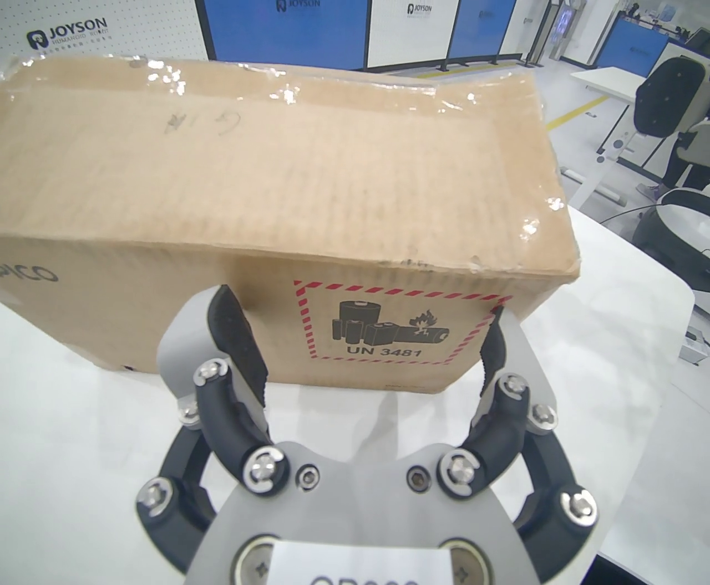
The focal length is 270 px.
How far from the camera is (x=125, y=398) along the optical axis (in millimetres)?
207

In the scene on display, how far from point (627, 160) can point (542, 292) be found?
308.2cm

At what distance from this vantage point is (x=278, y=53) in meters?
1.96

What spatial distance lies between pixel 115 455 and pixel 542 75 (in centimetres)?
605.0

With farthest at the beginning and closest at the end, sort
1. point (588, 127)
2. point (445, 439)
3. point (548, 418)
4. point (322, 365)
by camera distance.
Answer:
point (588, 127), point (445, 439), point (322, 365), point (548, 418)

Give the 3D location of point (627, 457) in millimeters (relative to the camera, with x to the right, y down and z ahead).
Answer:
(242, 151, 218)

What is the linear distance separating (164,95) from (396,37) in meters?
3.46

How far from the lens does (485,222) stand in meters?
0.11

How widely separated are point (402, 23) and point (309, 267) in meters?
3.54

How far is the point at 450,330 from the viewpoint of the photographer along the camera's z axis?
13.8 cm

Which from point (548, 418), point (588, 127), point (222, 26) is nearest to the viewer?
point (548, 418)

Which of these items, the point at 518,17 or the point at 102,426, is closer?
the point at 102,426

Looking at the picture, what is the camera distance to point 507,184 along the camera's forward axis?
0.11 metres

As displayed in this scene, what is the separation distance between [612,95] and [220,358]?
150.1 centimetres

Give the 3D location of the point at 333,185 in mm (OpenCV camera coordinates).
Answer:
(-12, -44, 108)

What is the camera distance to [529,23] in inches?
146.42

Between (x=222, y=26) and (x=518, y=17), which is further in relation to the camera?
(x=518, y=17)

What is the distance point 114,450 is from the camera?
0.18 meters

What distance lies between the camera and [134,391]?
21.0cm

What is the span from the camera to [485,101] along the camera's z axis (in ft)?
0.43

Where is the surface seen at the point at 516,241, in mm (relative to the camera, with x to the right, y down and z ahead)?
(60, -20, 103)

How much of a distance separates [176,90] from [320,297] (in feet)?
0.41

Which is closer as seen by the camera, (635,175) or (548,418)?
(548,418)
